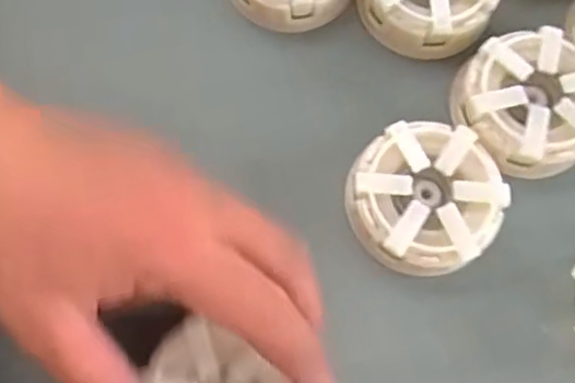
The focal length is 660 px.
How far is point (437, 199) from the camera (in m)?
0.264
